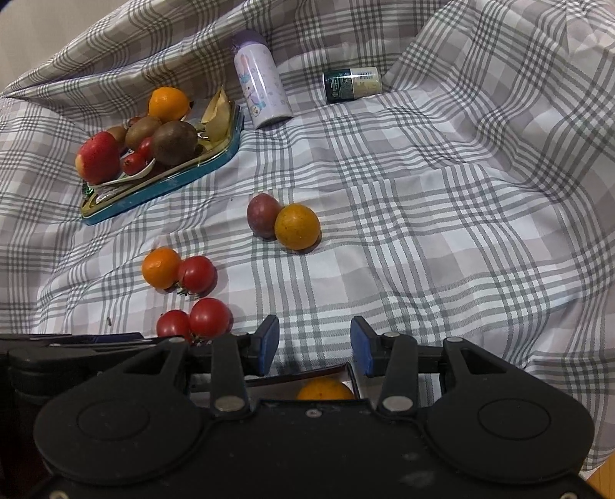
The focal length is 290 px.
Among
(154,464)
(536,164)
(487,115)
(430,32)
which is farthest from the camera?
(430,32)

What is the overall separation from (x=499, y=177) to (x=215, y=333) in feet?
0.987

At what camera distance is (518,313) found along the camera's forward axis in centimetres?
17.9

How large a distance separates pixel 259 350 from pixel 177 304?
179 millimetres

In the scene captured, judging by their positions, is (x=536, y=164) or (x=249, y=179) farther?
(x=249, y=179)

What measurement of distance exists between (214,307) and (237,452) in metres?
0.178

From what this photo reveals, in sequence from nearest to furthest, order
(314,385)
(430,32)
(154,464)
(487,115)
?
(154,464), (314,385), (487,115), (430,32)

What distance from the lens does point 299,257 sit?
24.7 centimetres

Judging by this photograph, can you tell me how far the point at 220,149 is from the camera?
0.346 m

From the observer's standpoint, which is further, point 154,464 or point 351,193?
point 351,193

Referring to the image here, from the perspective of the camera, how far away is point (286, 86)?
0.439 meters

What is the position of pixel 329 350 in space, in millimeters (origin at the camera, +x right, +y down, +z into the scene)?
(10, 68, 195)

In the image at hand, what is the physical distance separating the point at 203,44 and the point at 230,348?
0.475m

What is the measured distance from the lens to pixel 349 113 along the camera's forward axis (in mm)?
383

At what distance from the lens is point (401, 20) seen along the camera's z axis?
1.028 ft

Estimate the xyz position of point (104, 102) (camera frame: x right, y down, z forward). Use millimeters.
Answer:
(-413, -297, 387)

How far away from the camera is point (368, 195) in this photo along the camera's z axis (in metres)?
0.260

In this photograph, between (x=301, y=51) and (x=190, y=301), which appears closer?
(x=190, y=301)

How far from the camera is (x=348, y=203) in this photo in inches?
10.37

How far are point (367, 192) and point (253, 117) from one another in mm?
242

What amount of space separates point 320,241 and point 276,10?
39.3 cm

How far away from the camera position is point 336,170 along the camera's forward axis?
0.309 meters

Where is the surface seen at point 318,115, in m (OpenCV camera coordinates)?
(0.005, -0.206, 0.390)
